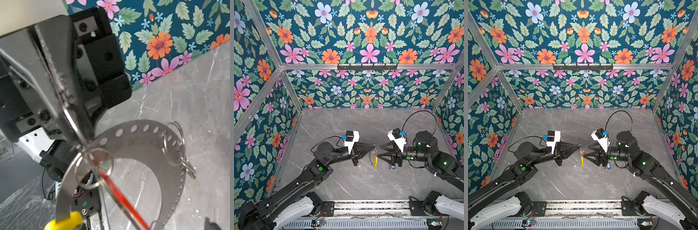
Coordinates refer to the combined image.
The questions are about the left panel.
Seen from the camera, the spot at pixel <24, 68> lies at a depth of 0.104m.
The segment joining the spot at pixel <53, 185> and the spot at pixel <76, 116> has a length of 0.549m.
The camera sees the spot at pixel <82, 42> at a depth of 0.158m.
